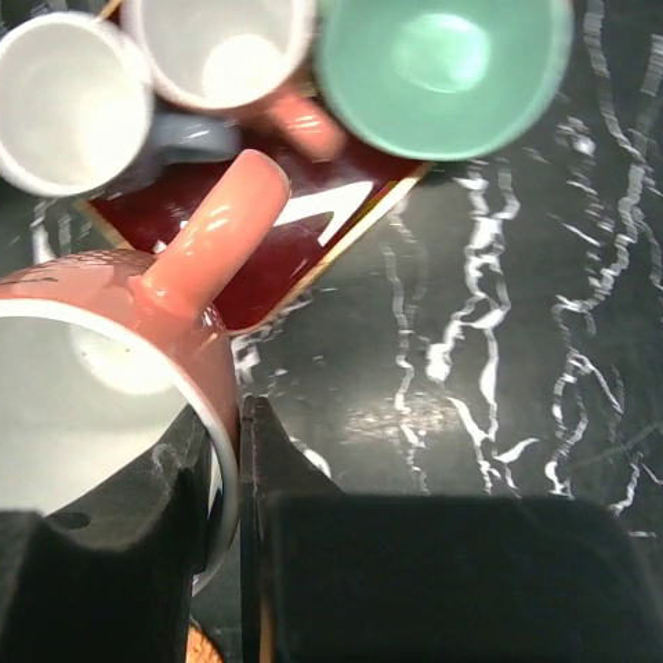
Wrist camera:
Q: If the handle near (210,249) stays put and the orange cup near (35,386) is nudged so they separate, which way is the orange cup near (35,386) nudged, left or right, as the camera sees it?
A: Left
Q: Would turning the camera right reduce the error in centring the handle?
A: No
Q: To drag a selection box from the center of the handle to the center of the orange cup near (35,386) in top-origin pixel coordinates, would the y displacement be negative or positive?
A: Positive
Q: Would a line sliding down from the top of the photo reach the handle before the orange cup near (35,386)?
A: Yes
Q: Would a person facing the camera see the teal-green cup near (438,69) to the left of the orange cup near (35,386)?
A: Yes
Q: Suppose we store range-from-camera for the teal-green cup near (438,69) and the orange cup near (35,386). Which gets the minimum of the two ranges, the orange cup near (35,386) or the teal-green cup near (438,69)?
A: The orange cup
